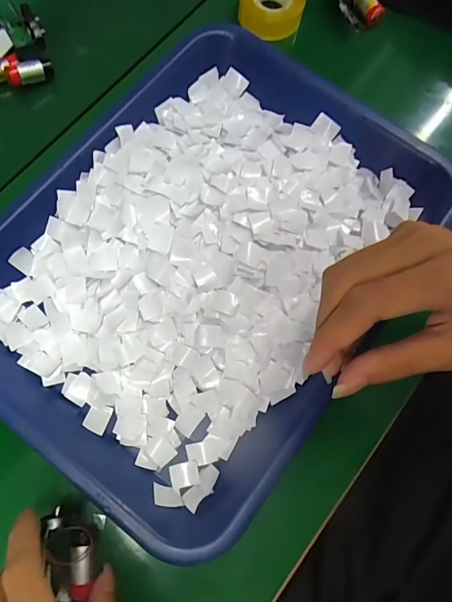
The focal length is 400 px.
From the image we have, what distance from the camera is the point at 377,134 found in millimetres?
322

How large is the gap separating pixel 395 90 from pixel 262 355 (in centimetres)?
46.1

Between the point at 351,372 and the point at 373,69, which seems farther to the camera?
the point at 373,69

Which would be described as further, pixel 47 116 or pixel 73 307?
pixel 47 116

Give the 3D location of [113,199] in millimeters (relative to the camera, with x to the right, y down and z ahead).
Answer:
(-83, -74, 290)

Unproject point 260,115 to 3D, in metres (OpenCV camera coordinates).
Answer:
(0.028, -0.154, 0.339)

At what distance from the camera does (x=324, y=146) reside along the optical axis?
1.080 feet

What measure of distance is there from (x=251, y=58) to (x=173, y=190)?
0.449ft

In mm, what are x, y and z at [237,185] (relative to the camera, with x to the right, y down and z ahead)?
(8, -84, 293)

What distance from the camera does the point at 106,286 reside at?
0.918ft

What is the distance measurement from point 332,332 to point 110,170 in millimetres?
202

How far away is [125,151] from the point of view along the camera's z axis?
0.980 feet

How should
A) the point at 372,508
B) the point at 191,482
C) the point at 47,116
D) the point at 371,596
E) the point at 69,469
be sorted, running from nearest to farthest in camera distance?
the point at 69,469, the point at 191,482, the point at 371,596, the point at 372,508, the point at 47,116

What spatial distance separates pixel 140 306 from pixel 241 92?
8.05 inches

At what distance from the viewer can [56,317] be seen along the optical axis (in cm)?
27.8

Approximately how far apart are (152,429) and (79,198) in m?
0.173

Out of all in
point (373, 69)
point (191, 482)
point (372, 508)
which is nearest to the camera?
point (191, 482)

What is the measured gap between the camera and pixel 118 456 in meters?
0.254

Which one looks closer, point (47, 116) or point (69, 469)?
point (69, 469)

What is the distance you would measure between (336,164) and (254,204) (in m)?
0.085

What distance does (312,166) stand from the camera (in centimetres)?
32.2

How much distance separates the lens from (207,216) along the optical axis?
0.289 m

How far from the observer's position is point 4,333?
27.3 cm
